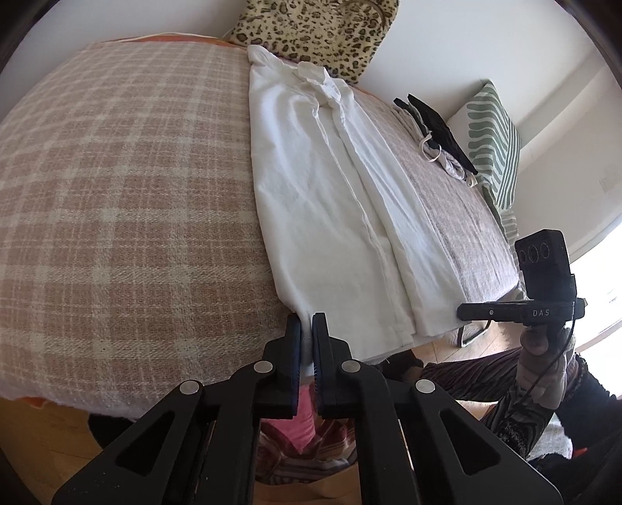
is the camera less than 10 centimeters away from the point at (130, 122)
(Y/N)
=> N
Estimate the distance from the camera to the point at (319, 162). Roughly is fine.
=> 22 centimeters
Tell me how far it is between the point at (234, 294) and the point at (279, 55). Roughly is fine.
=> 57 centimeters
